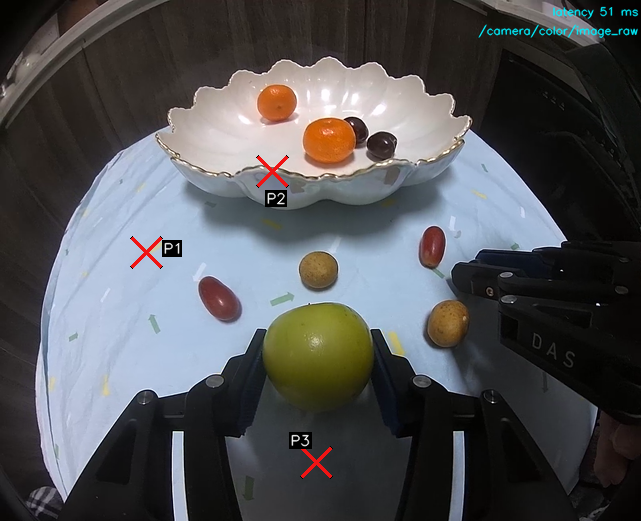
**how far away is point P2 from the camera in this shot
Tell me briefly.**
It's roughly 10.7cm from the lens.

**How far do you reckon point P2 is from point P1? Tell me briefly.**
Just about 14.0cm.

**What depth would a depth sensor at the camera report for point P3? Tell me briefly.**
9.8cm, roughly.

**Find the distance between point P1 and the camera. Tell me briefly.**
Approximately 17.0cm.

